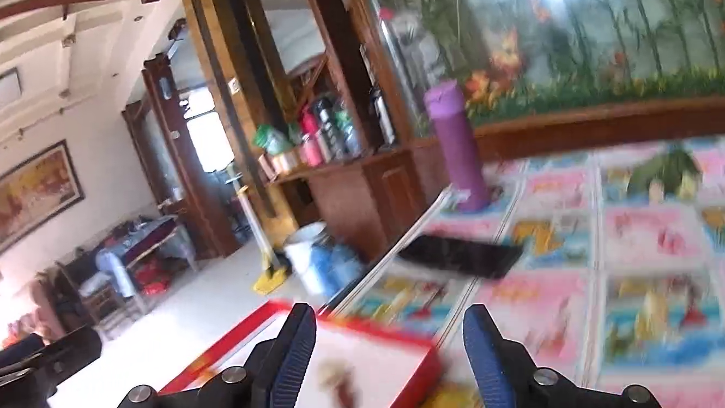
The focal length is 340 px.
Suppose a toy car drives from the black phone straight to the photo's right side. Does it have to cross the middle of the photo?

No.

If this photo were rotated 360 degrees, which side would the black phone be on, right or left?

Right.

